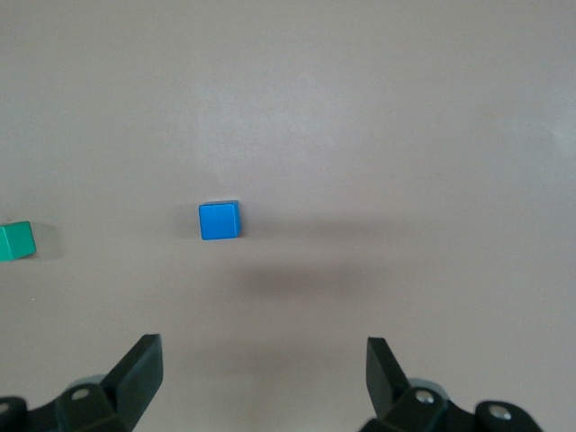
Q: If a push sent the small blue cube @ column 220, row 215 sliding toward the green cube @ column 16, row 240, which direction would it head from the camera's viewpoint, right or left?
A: left
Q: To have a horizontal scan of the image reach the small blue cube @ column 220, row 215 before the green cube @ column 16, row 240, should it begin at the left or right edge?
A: right
